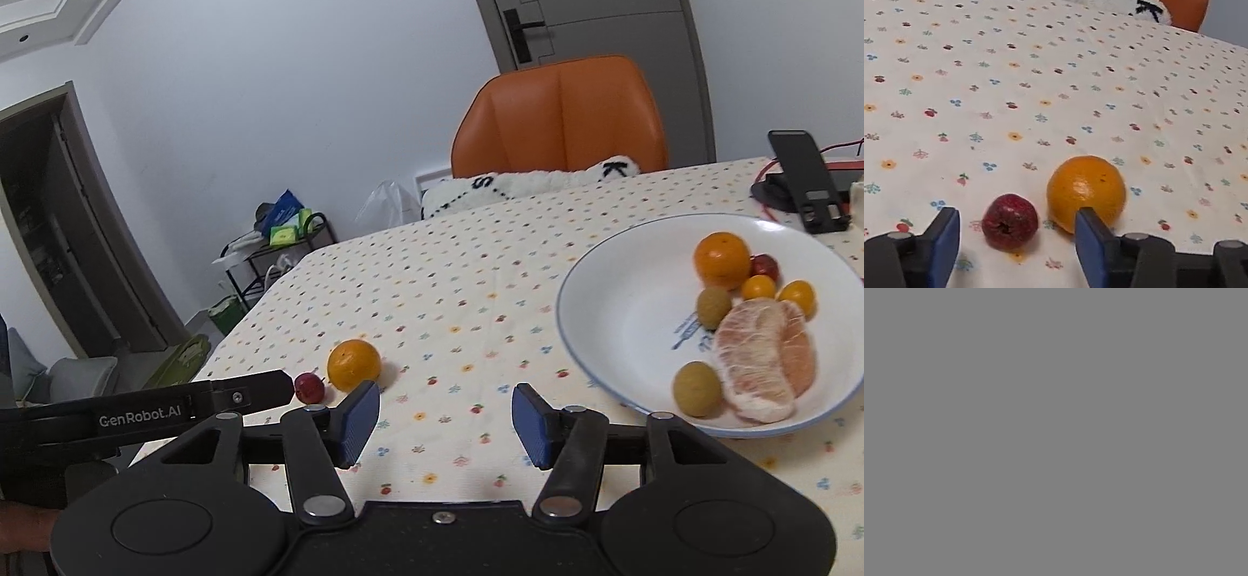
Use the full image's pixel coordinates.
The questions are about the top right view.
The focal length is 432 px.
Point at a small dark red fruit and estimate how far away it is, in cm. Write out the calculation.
Position in the image: (1010, 230)
Endpoints: (992, 247), (1027, 200)
Span in the image = √((1027 - 992)² + (247 - 200)²) = 59 px
Physical span ≈ 2.6 cm
Distance = focal length · physical span / span in the image = 432 · 2.6 / 59 = 19.0 cm
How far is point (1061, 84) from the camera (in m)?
0.325
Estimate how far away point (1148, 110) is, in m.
0.328
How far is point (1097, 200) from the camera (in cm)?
19.2
